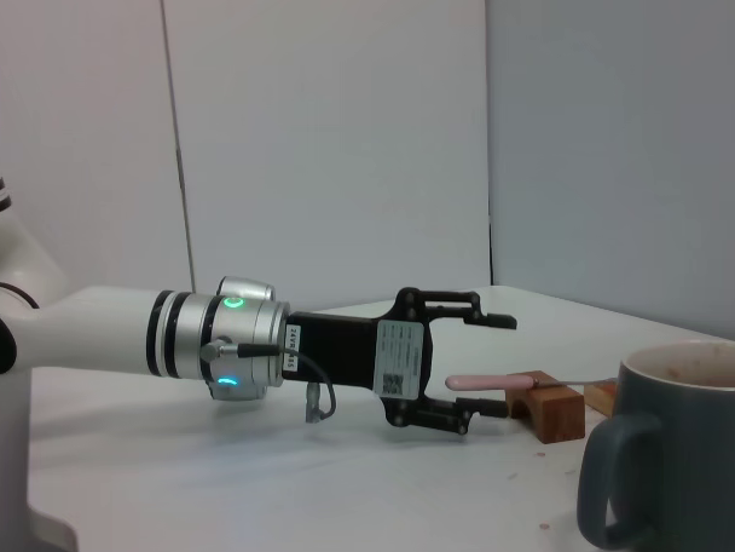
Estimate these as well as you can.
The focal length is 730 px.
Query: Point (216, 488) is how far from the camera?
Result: 44.2 cm
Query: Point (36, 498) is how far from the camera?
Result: 44.5 cm
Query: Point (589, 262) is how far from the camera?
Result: 85.2 cm
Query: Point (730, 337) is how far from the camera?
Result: 70.9 cm
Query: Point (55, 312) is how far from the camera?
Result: 47.7 cm
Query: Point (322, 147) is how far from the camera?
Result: 89.3 cm
